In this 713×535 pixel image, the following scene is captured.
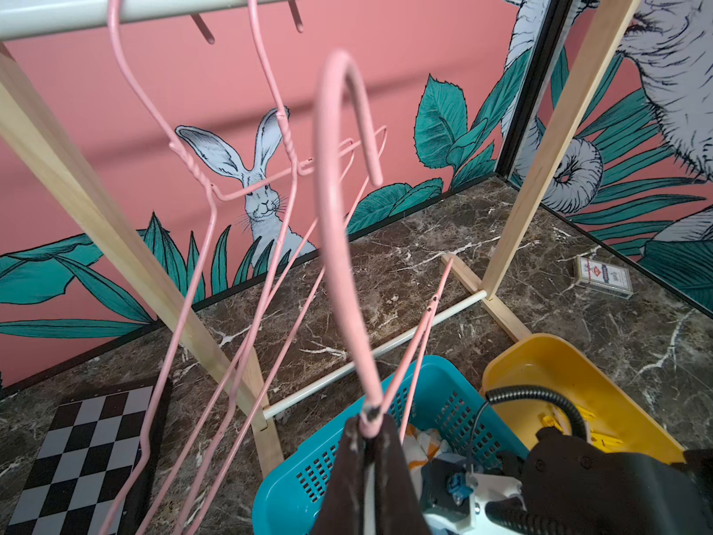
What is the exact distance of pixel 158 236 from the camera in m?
0.493

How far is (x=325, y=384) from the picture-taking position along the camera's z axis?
44.6cm

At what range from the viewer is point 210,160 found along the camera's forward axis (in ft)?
1.518

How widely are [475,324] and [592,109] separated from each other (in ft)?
1.725

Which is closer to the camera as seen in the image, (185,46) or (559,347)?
(185,46)

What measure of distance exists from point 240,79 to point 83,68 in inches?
6.72

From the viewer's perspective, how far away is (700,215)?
536 millimetres

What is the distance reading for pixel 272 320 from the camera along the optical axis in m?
0.547

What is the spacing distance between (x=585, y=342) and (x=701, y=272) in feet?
1.009

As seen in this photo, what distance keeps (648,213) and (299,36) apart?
2.430 ft

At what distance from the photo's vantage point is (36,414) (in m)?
0.465

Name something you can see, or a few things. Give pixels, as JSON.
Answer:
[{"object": "pink hanger", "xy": [335, 232]}]

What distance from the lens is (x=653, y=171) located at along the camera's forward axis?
1.884 feet

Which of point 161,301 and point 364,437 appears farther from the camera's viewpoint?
point 161,301

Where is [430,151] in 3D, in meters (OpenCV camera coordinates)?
(0.173, -0.252, 0.686)

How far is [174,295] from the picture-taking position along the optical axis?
0.229 m

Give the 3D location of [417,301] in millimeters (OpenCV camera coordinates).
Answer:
(114, 59, 556)
